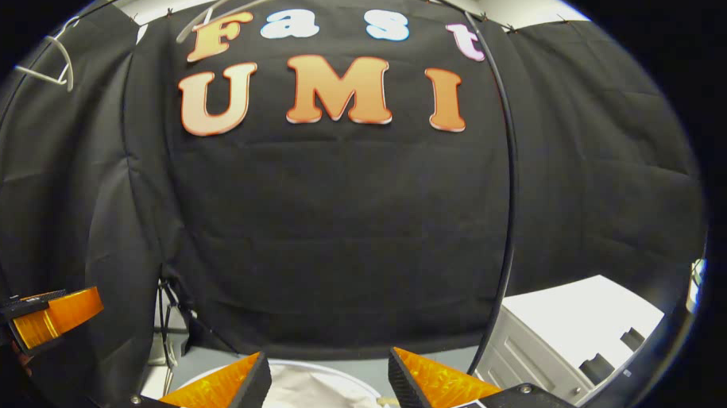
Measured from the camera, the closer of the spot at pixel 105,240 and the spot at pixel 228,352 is the spot at pixel 105,240.
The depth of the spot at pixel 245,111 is 820mm.
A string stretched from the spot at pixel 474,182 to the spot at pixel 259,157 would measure 790mm.
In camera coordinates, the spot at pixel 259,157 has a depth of 825mm.
